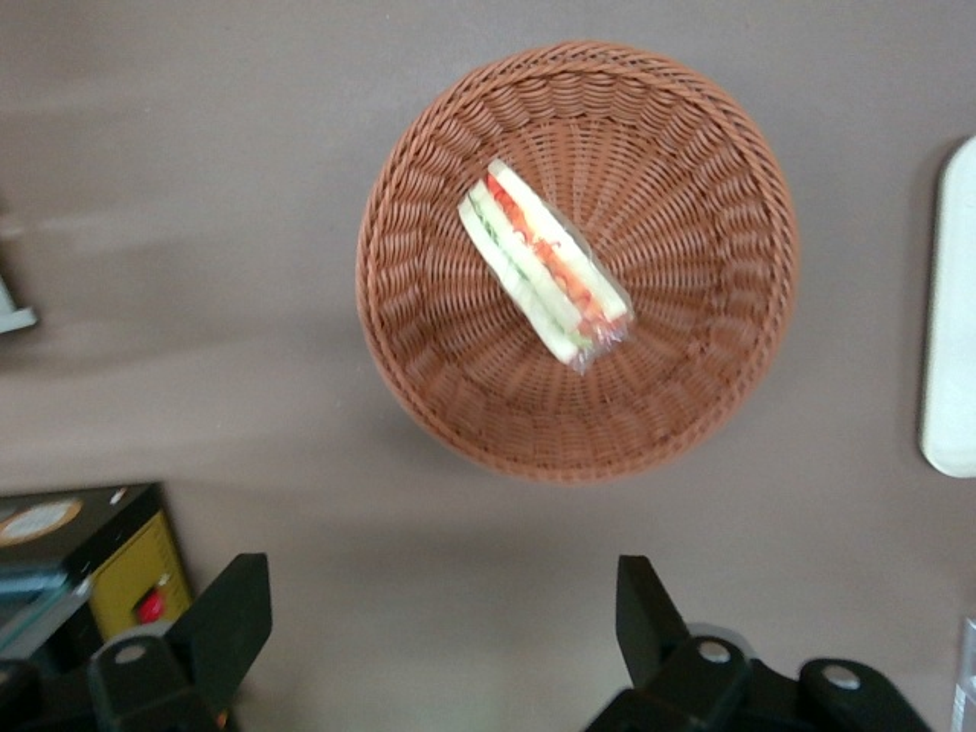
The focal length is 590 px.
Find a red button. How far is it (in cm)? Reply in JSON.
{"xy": [150, 612], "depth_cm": 47.9}
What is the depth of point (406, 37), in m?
0.41
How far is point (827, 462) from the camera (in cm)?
49.0
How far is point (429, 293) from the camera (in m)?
0.45
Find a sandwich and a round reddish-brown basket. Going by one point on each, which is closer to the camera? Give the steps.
Sandwich: at (542, 263), depth ≈ 35.2 cm
Round reddish-brown basket: at (687, 200), depth ≈ 41.3 cm
Depths: 35.2 < 41.3
Closer to the camera: sandwich
